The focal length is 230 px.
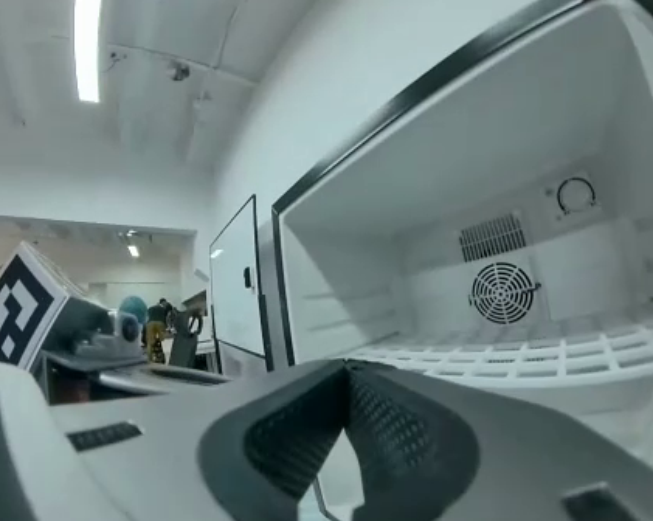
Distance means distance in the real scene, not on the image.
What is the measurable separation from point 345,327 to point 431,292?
0.481ft

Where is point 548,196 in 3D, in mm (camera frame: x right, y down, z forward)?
(262, -72, 203)

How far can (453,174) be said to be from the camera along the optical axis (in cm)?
20.4

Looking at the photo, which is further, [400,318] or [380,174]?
[400,318]

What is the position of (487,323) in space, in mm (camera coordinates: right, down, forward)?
(214, 88, 271)

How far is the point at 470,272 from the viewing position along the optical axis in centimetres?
29.0

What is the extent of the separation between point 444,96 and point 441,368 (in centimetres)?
20.9

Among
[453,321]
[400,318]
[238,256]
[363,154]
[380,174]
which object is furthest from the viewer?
[238,256]

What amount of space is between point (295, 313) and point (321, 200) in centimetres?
13.6

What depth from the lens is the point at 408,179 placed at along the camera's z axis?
0.698 ft

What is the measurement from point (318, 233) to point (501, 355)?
0.254 meters

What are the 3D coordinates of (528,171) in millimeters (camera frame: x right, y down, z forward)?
(224, -97, 197)

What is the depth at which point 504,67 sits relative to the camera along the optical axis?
0.282 feet

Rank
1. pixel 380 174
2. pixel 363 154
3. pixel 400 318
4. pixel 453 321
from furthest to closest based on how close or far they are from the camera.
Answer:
pixel 400 318
pixel 453 321
pixel 380 174
pixel 363 154

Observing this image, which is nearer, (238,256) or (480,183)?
(480,183)

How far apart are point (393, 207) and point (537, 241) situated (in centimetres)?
18.5

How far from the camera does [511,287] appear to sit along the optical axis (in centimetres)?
24.3

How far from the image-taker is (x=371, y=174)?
203mm

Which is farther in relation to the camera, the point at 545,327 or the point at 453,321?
the point at 453,321

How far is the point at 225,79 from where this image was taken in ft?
5.485

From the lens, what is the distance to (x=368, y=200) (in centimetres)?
25.3

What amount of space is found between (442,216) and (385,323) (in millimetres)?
187

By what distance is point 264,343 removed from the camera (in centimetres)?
110.1
